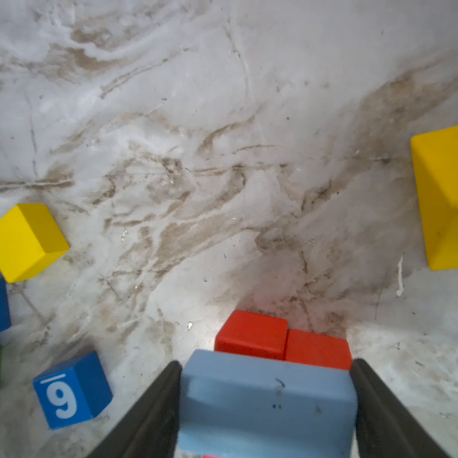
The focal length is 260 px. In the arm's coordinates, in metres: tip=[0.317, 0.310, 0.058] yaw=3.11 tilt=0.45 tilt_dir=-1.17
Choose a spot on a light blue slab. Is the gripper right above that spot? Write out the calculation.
Light blue slab: at (267, 396)
Spot straight below the gripper: (264, 373)
Offset right in the picture ≈ 0.004 m
Offset up in the picture ≈ 0.002 m
Picture right, in the arm's axes = (cos(yaw), sin(yaw)) = (cos(3.11), sin(3.11)) = (-1.000, 0.032)
Picture up, in the arm's axes = (-sin(yaw), cos(yaw)) = (-0.032, -1.000)
Move = offset right × picture right + offset up × picture up = 0.004 × (-1.000, 0.032) + 0.002 × (-0.032, -1.000) = (-0.004, -0.002) m
Target = tip + move = (0.317, 0.310) + (-0.004, -0.002) = (0.313, 0.308) m
Length of the move = √((-0.004)² + (-0.002)²) = 0.004 m
Lined up (within 0.02 m)? 0.004 < 0.02, so yes
